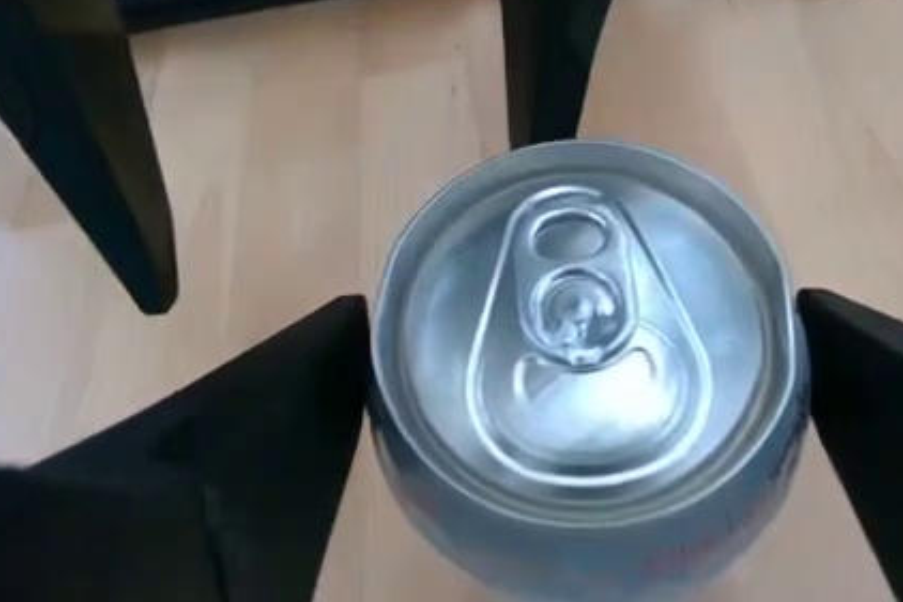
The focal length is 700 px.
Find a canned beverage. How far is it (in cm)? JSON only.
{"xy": [589, 408], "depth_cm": 8.6}
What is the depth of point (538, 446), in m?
0.08
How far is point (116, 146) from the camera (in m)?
0.12
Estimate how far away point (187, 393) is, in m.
0.07
